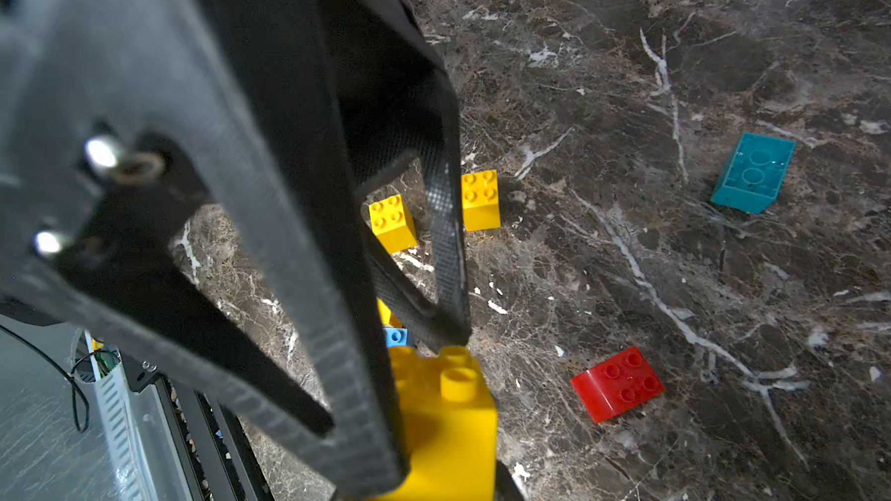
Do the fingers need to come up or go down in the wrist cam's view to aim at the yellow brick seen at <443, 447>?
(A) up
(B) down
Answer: (A) up
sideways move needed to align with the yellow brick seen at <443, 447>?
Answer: right: 0.005 m
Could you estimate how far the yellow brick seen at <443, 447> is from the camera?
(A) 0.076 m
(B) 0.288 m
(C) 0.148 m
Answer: (A) 0.076 m
